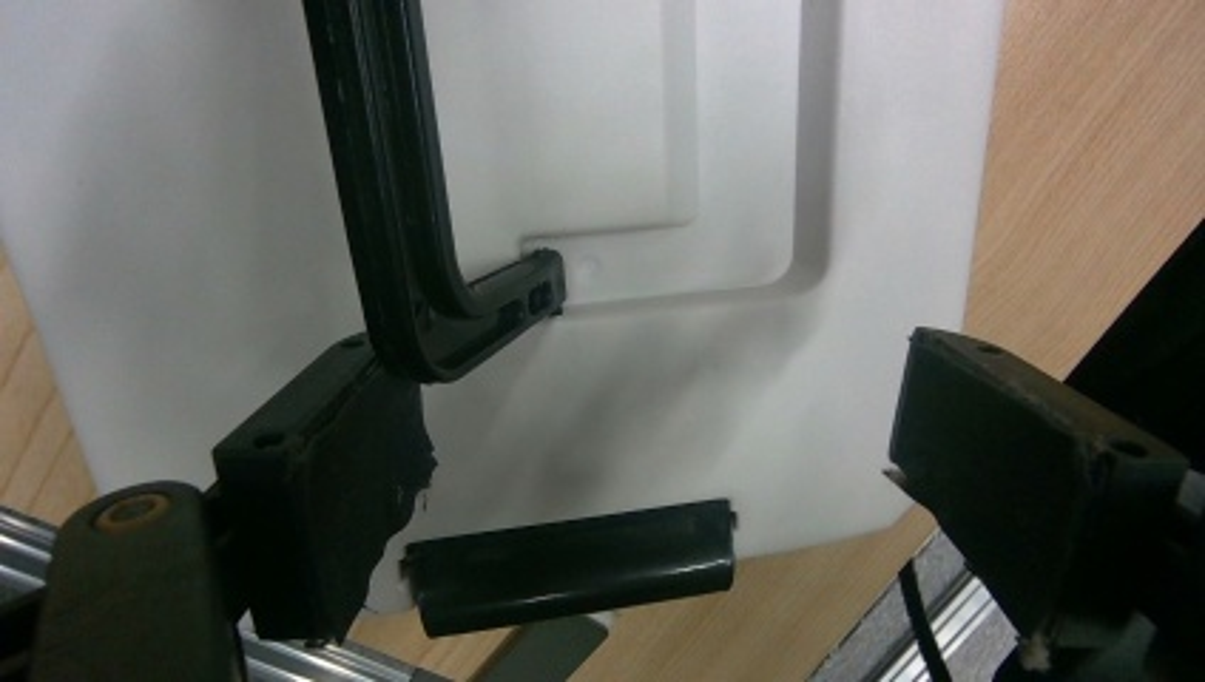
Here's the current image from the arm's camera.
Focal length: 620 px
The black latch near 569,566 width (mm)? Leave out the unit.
20
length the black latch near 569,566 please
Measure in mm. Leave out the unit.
70
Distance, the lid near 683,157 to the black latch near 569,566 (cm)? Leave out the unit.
8.9
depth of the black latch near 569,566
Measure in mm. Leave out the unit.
135
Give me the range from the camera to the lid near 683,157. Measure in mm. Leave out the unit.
119
